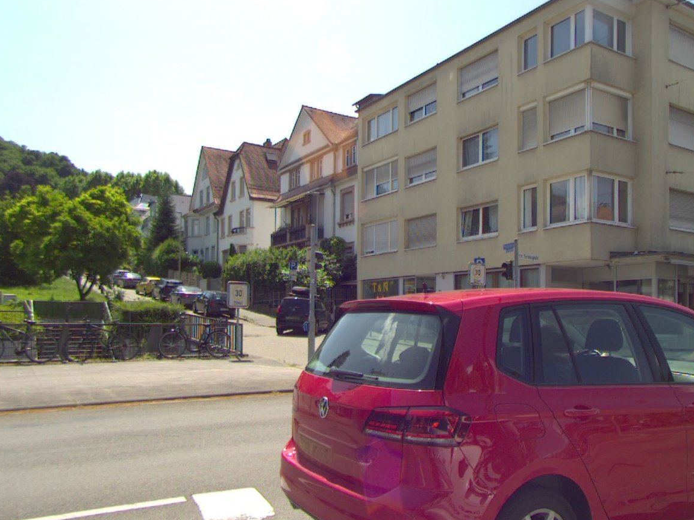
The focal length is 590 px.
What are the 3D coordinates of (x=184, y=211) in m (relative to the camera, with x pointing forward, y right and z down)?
(68.72, -18.37, -5.24)

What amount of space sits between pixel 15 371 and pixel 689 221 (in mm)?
22503

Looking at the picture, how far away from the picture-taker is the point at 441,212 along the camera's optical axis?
2664 cm

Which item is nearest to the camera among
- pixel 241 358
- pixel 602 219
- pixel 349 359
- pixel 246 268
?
pixel 349 359

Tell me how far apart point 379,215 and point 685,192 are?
47.4 ft

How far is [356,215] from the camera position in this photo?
33.0m

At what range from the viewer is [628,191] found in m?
21.2

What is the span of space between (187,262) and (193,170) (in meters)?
13.7

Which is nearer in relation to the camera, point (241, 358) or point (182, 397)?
point (182, 397)

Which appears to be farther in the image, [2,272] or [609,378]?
[2,272]

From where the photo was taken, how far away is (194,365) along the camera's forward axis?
13175mm

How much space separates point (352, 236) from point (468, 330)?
117 ft

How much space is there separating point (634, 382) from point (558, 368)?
1.32ft

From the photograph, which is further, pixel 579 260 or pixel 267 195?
pixel 267 195

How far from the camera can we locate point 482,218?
24.9 metres

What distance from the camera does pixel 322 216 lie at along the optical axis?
41747 millimetres

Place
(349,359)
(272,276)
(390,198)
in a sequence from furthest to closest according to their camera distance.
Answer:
(272,276)
(390,198)
(349,359)

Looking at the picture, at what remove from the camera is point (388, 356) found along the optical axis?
8.38ft

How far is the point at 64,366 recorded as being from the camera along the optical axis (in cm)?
1248

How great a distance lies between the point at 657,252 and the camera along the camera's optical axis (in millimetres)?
18810

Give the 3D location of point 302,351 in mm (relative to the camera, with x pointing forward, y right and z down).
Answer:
(3744, -278, 555)

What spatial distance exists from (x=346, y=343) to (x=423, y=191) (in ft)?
84.4

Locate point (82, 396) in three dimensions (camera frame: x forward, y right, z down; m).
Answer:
(8.80, -3.89, 1.94)
